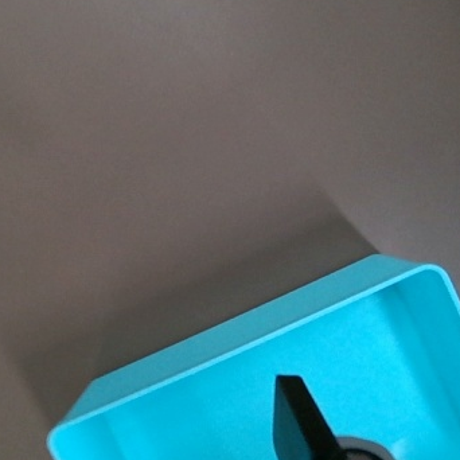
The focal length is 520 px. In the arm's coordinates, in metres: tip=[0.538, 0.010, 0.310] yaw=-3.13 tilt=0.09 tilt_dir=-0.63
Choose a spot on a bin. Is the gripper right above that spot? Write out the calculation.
Bin: at (291, 319)
Going straight down, the gripper lands at: (169, 240)
Offset right in the picture: about 0.093 m
Offset up in the picture: about -0.046 m
Picture right, in the arm's axes = (cos(yaw), sin(yaw)) = (cos(-3.13), sin(-3.13)) = (-1.000, -0.012)
Picture up, in the arm's axes = (-sin(yaw), cos(yaw)) = (0.012, -1.000)
Move = offset right * picture right + offset up * picture up = 0.093 * (-1.000, -0.012) + (-0.046) * (0.012, -1.000) = (-0.094, 0.045) m
Target = tip + move = (0.538, 0.010) + (-0.094, 0.045) = (0.444, 0.055) m
Distance to move = sqrt((-0.094)^2 + 0.045^2) = 0.104 m
Lined up (within 0.02 m)? 0.104 >= 0.02, so no
